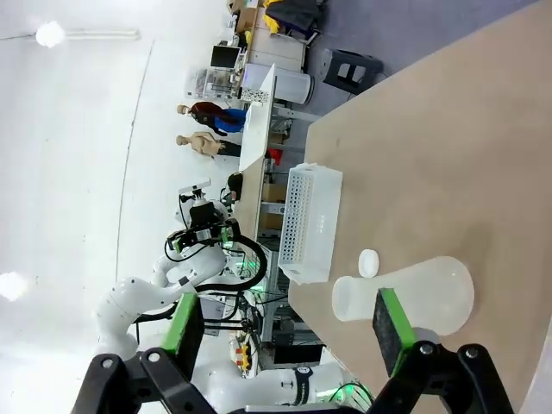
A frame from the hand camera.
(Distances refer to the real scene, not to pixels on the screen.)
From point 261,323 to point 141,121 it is 3.42 metres.
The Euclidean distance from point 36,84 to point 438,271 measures 5.08 metres.
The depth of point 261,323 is 1.98 metres.
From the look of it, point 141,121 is 4.02 metres from the camera.
